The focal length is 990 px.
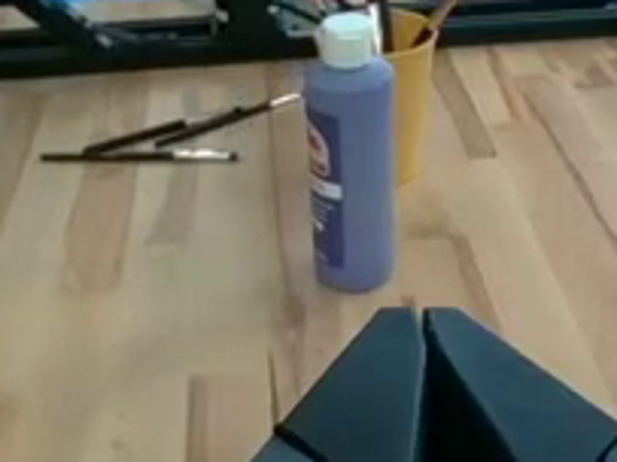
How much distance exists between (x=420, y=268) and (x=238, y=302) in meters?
0.11

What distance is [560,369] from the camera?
0.53 metres

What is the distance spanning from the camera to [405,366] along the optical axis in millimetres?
88

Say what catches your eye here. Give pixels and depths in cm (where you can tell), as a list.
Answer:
- purple bottle [351, 150]: 54.5 cm
- orange cup [405, 77]

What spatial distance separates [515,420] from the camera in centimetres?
7.8

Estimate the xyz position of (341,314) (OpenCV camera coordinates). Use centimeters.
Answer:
(2.0, 4.8, 57.8)

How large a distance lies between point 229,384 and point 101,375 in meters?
0.07

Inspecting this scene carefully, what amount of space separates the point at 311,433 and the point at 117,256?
0.58m

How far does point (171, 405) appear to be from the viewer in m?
0.52

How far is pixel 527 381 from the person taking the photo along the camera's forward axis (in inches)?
3.34

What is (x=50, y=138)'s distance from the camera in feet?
2.57

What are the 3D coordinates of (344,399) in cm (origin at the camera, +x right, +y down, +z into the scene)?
(0.3, 1.4, 8.2)

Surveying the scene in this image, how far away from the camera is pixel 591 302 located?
1.878ft

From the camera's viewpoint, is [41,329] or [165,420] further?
[41,329]

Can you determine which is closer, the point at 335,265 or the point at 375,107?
the point at 375,107

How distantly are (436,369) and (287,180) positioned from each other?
619 mm

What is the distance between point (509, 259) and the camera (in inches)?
24.08
